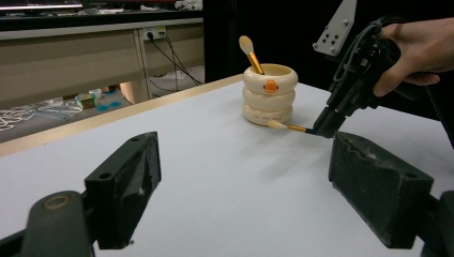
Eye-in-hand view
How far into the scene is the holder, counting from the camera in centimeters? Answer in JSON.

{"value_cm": 41.0}

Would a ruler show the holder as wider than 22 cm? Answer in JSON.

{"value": false}

